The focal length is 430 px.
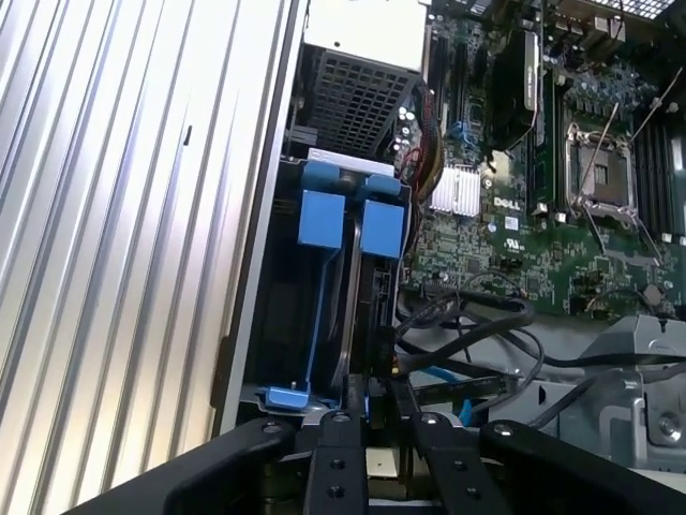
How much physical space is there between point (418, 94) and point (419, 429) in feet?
0.863

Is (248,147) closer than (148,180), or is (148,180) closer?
(148,180)

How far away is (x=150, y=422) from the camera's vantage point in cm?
30.6

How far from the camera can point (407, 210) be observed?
211 mm

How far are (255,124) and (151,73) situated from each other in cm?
9.8

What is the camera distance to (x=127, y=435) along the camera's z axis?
11.84 inches

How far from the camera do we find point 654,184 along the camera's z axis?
41.9cm

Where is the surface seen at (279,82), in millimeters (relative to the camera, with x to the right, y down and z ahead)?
(-29, -85, 198)

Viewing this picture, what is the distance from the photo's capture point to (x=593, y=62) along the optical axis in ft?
1.420

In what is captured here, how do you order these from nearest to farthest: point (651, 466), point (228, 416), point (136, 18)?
1. point (228, 416)
2. point (651, 466)
3. point (136, 18)

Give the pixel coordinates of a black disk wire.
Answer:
(461, 317)

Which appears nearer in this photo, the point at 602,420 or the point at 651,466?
the point at 602,420

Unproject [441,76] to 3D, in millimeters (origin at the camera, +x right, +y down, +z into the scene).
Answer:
(91, -172, 389)

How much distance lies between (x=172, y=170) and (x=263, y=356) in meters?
0.171

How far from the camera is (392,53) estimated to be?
0.217 meters

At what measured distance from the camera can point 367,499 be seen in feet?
0.251

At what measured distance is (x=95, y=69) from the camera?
35.2 cm

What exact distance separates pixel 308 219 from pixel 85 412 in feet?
0.755
